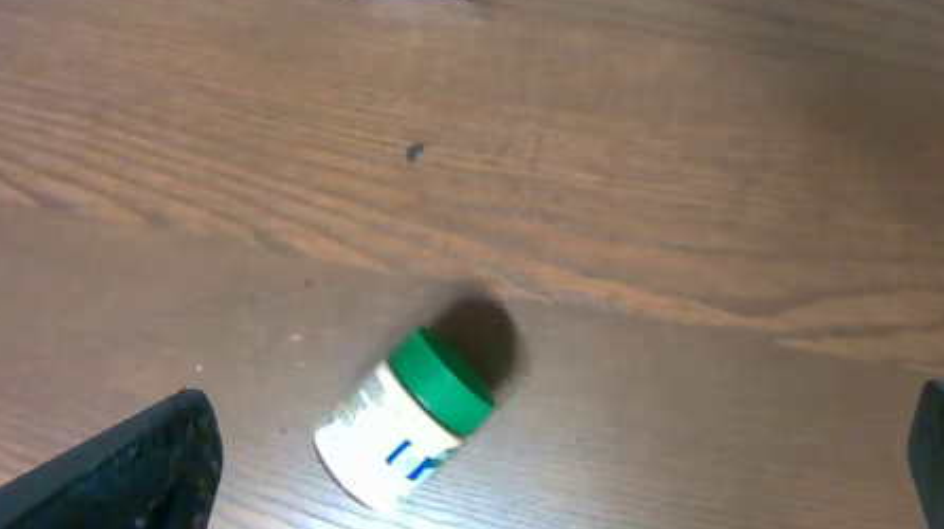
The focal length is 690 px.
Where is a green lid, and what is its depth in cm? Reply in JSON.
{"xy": [434, 371], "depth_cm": 37.7}
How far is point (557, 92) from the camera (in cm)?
47.3
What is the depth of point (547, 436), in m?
0.419
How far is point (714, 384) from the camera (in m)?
0.418
